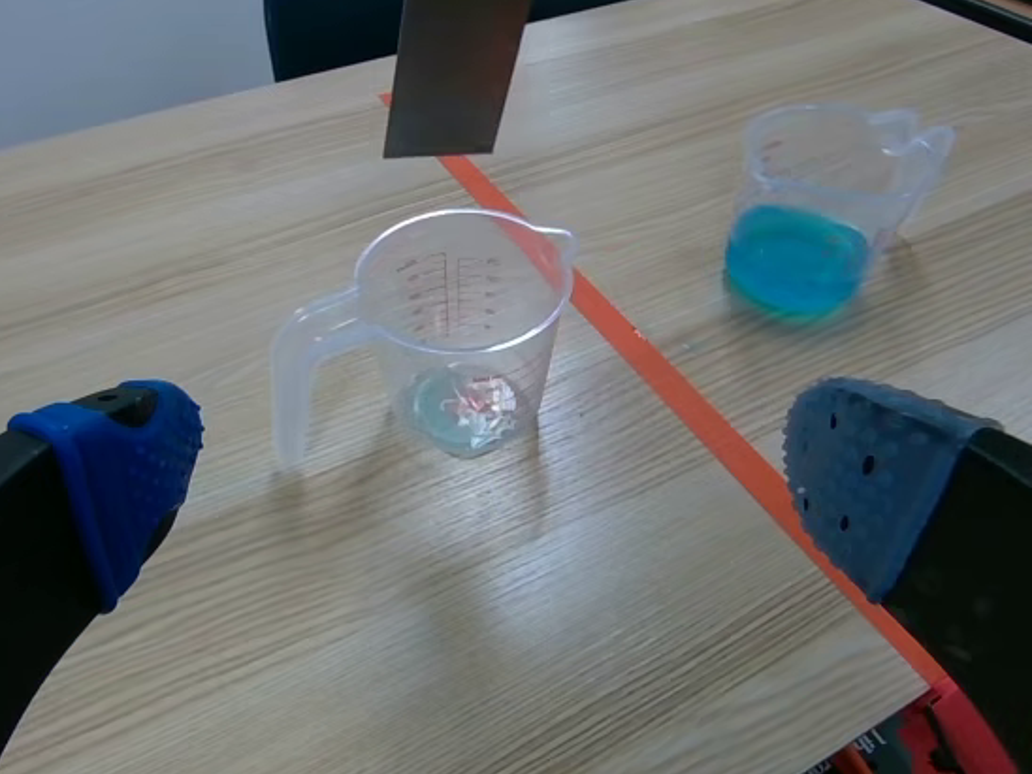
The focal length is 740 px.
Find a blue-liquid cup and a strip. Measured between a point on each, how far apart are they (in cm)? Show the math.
Blue-liquid cup: pixel (808, 217), depth: about 37.4 cm
Strip: pixel (669, 385), depth: about 38.7 cm
Gap in the image plane: about 10.9 cm
Depth gap = 38.7 - 37.4 = 1.3 cm
Straight-line distance = sqrt(gap in the image plane^2 + depth gap^2) = sqrt(10.9^2 + 1.3^2) = 11.0 cm
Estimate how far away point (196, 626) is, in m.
0.305
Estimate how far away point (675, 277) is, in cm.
44.6
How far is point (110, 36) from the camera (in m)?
1.015
